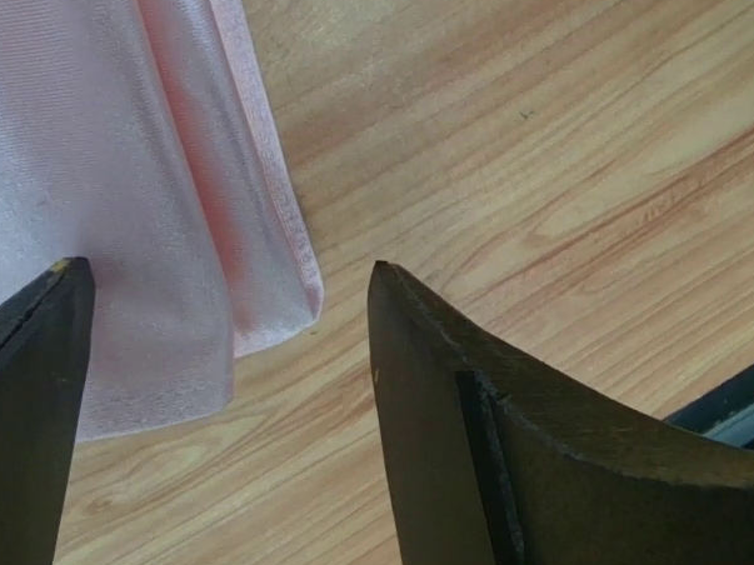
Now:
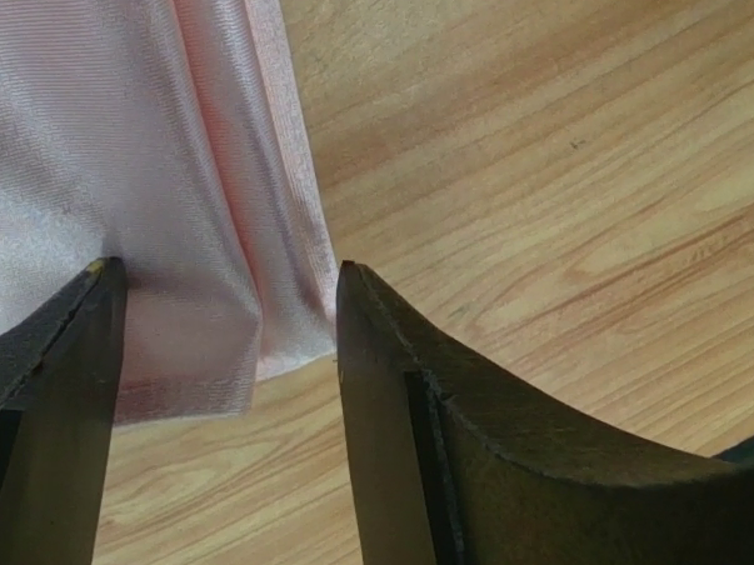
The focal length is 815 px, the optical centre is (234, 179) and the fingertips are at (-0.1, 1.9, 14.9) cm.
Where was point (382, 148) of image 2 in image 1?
[344, 126]
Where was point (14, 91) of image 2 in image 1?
out of view
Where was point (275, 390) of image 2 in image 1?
[258, 364]
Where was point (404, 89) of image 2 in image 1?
[361, 69]
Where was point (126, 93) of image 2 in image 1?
[92, 83]
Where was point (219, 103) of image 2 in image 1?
[185, 90]
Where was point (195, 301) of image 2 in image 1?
[167, 294]
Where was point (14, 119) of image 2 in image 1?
out of view
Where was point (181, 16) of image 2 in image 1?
[143, 3]
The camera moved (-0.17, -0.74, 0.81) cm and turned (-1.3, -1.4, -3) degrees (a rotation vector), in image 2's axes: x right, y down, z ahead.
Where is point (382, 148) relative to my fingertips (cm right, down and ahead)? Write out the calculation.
In image 1: (344, 126)
Lens distortion: small
Corrected for the turn = (344, 126) rotated by (1.3, 1.4, 3) degrees = (368, 114)
Disparity in y = 114 - 148 = -34 px
Pixels from centre = 114 - 179 = -65 px
Depth = (focal length · move down - pixels from centre · move ahead) / disparity = (815 · (-0.74) - (-65) · 0.81) / (-34) = (-603.1 - (-52.65)) / (-34) = -550.45 / (-34) = 16.2 cm
Right of the camera = (x - centre x) · depth / focal length = (382 - 234) · 16.2 / 815 = 2.9 cm
Down from the camera = (y - centre y) · depth / focal length = (148 - 179) · 16.2 / 815 = -0.6 cm
From the fingertips = (right, down, depth) - fingertips = (2.9, -0.6, 16.2) - (-0.1, 1.9, 14.9) = (3.0, -2.5, 1.3) cm
Between the fingers? no
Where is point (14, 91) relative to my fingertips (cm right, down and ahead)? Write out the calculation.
In image 1: out of view, so can't triangulate
Depth ≈ 13.8 cm
Right of the camera = (x - centre x) · depth / focal length = (14 - 234) · 13.8 / 815 = -3.7 cm
Down from the camera = (y - centre y) · depth / focal length = (91 - 179) · 13.8 / 815 = -1.5 cm
From the fingertips = (right, down, depth) - fingertips = (-3.7, -1.5, 13.8) - (-0.1, 1.9, 14.9) = (-3.6, -3.4, -1.1) cm
Between the fingers? no
